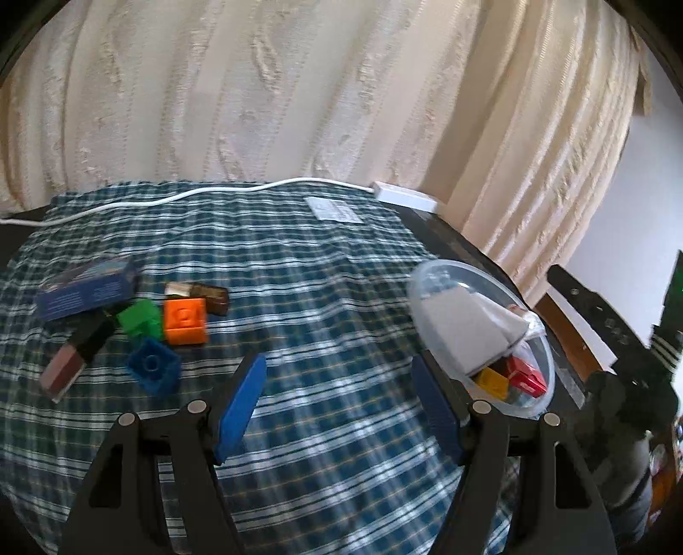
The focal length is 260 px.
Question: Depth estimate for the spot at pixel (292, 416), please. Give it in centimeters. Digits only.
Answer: 16.8

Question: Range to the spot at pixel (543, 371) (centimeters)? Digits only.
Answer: 24.2

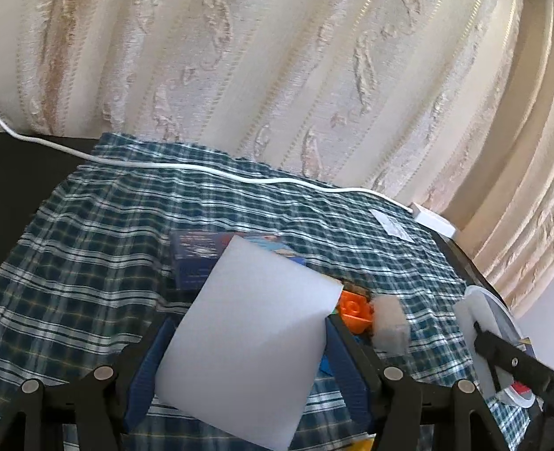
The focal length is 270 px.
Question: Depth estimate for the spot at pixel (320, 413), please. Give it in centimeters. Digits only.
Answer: 15.5

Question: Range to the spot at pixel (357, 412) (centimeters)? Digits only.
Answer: 6.9

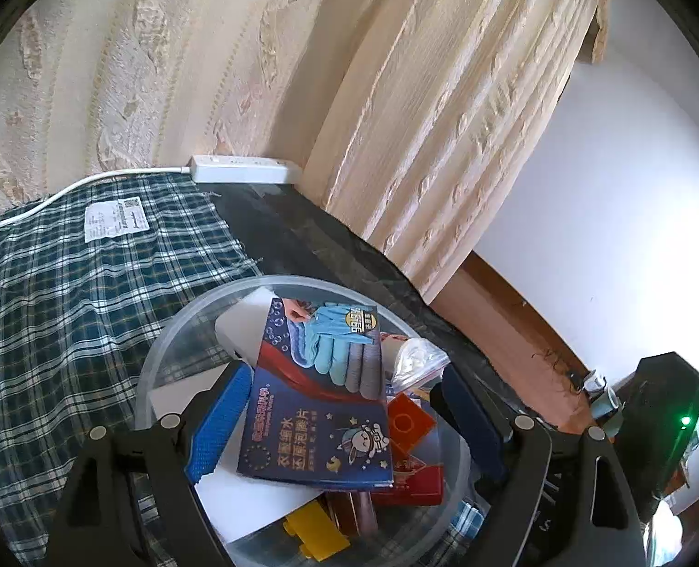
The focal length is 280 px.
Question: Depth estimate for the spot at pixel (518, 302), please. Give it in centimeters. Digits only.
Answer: 228.2

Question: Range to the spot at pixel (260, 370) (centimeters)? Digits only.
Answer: 12.0

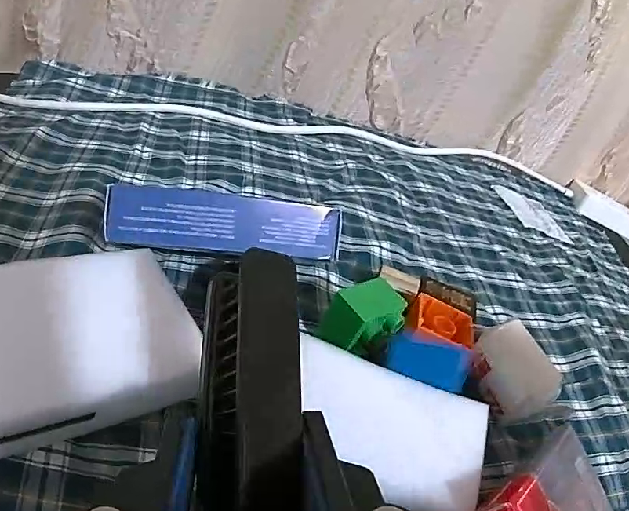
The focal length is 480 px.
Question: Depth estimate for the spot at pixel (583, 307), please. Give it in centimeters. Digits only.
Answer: 33.5

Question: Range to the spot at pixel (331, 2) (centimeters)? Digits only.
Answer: 38.8

